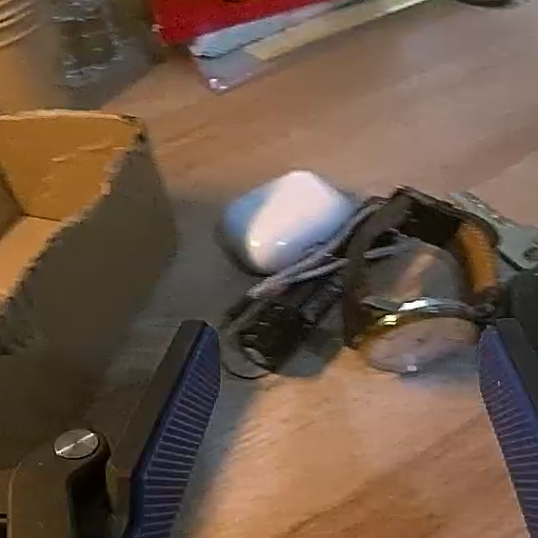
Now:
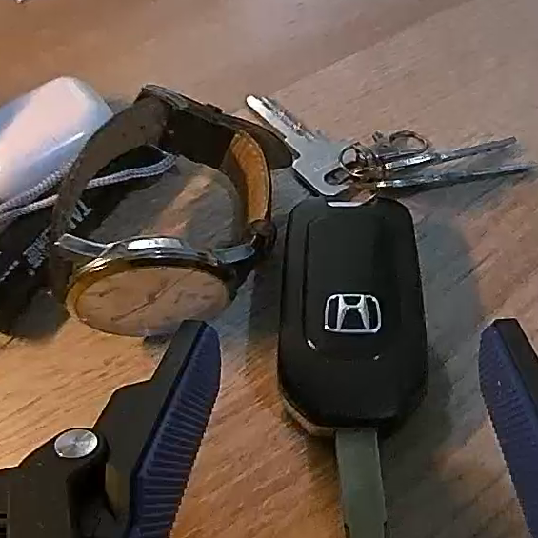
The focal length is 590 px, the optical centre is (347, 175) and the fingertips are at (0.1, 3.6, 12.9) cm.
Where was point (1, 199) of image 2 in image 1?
[269, 269]
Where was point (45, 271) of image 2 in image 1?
[317, 325]
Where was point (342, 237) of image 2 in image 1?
out of view
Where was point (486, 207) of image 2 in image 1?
out of view
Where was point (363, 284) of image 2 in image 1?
out of view
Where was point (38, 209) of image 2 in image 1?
[310, 277]
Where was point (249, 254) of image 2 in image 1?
[492, 308]
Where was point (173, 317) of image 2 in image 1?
[427, 356]
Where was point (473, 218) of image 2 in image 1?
out of view
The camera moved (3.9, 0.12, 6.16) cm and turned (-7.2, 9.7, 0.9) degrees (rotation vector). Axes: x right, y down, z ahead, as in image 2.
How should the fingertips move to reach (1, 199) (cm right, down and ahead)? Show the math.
In image 1: (269, 269)
Lens distortion: too large to triangulate
Depth ≈ 17.0 cm
Right of the camera ≈ -11.4 cm
Down from the camera ≈ 0.8 cm
Offset = (right, down, depth) − fingertips = (-11.4, 0.8, 17.0) − (0.1, 3.6, 12.9) = (-11.5, -2.8, 4.1) cm
If I closed now, would that point be between the fingertips? no
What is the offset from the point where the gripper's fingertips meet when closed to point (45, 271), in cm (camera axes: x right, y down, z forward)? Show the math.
In image 1: (317, 325)
Lens distortion: too large to triangulate
Depth ≈ 15.2 cm
Right of the camera ≈ -8.7 cm
Down from the camera ≈ 2.8 cm
Offset = (right, down, depth) − fingertips = (-8.7, 2.8, 15.2) − (0.1, 3.6, 12.9) = (-8.8, -0.8, 2.3) cm
If I closed now, would that point be between the fingertips? no
